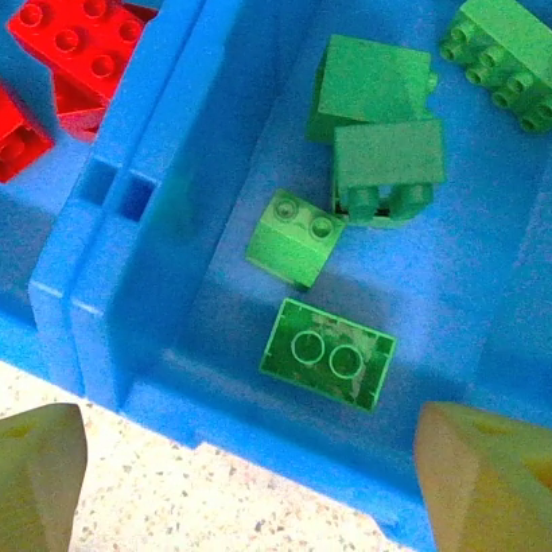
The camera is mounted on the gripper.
- Vertical gripper aim correction toward the blue containers seen at (132, 216) (wrist cam): up
- the blue containers seen at (132, 216) distance along gripper axis (m): 0.056
- the blue containers seen at (132, 216) left/right from fingers (m; use signs: + is left): +0.030
